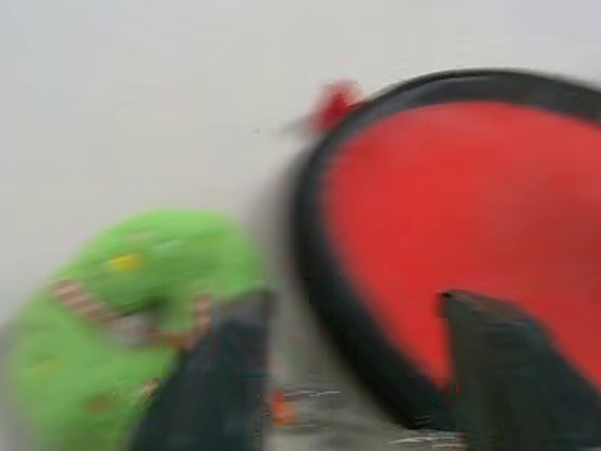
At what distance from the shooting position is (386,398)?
160 mm

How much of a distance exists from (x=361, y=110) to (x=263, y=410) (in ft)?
0.564

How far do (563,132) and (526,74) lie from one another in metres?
0.030

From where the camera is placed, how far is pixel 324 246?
0.183 m

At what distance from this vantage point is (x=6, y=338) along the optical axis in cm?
16.6

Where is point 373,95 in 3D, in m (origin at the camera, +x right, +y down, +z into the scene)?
(0.028, -0.050, 0.235)

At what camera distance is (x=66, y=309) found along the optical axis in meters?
0.162

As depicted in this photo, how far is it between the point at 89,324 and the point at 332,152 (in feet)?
0.333

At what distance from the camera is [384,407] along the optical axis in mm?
160

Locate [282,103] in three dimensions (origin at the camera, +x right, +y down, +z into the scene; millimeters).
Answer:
(-7, -50, 251)

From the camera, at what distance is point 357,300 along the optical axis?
0.170m

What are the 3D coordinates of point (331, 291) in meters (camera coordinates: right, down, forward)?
(0.009, 0.019, 0.174)

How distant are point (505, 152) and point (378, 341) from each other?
0.108 meters

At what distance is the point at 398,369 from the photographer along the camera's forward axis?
15.7cm

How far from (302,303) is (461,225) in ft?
0.252

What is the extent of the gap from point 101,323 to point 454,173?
140 mm

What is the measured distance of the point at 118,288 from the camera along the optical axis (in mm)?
167

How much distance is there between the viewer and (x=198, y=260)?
0.176 m
